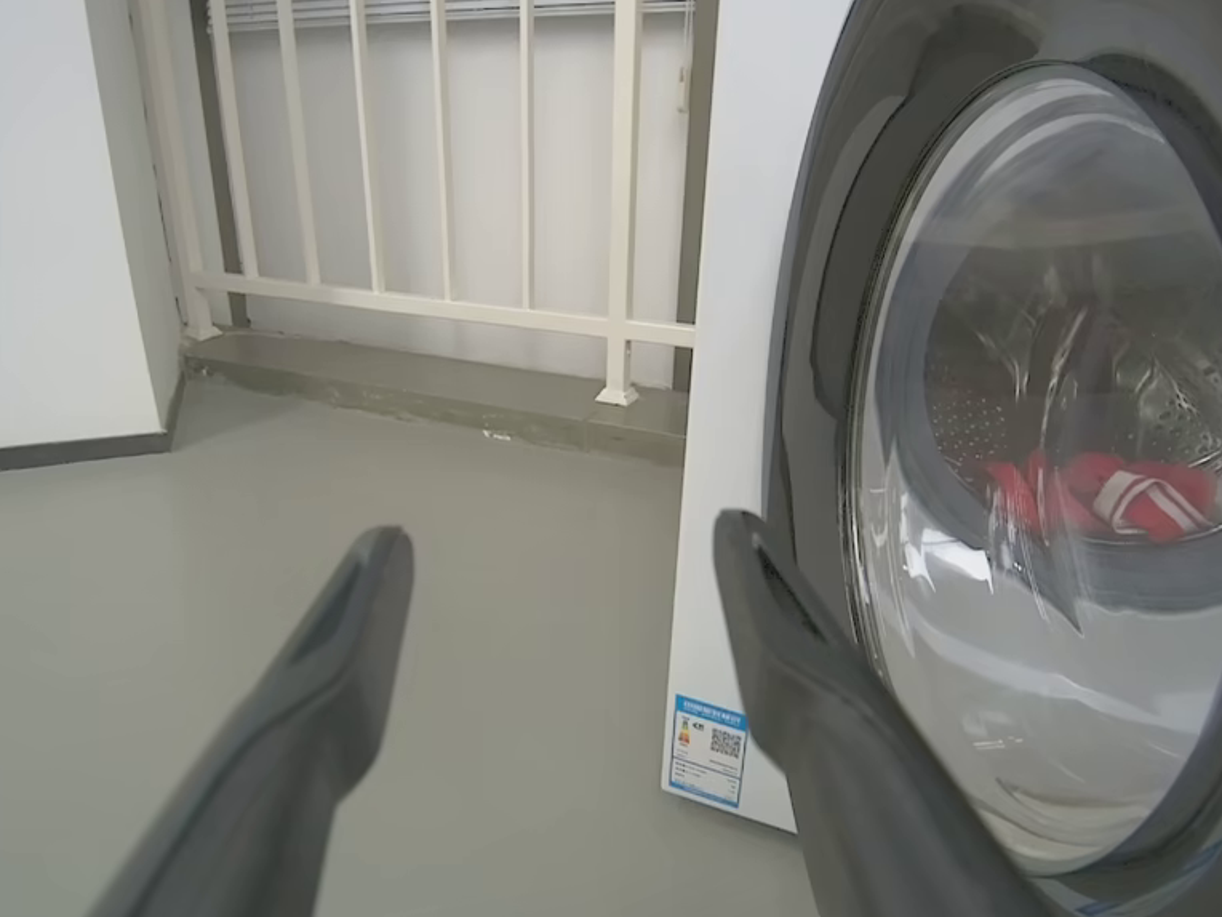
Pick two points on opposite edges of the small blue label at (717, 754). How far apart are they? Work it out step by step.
Physical size ≈ 6.5 cm
Endpoints: (667, 747), (746, 758)
Apparent size = √((746 - 667)² + (758 - 747)²) = 80 px
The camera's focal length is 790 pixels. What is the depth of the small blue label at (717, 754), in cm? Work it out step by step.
Depth = focal length × physical size / apparent size = 790 × 6.5 / 80 = 64.2 cm
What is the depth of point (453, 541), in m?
1.08
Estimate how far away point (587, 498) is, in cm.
120.9
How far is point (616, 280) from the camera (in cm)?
123.6
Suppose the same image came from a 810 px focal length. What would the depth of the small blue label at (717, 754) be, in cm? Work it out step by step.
Depth = focal length × physical size / apparent size = 810 × 6.5 / 80 = 65.8 cm
